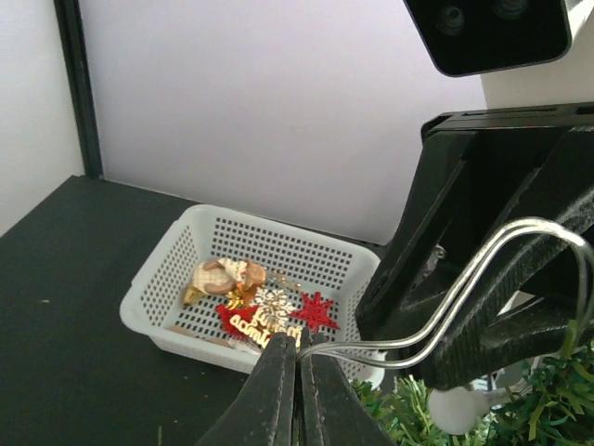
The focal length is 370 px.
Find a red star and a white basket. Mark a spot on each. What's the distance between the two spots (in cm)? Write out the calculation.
Red star: at (314, 313), depth: about 62.5 cm
White basket: at (329, 265), depth: about 65.1 cm
Offset in the image plane: about 8.5 cm
Depth offset = 65.1 - 62.5 = 2.6 cm
Straight-line distance = sqrt(offset in the image plane^2 + depth offset^2) = sqrt(8.5^2 + 2.6^2) = 8.9 cm
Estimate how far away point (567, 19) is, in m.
0.10
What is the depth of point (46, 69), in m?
0.63
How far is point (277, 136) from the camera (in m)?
0.75
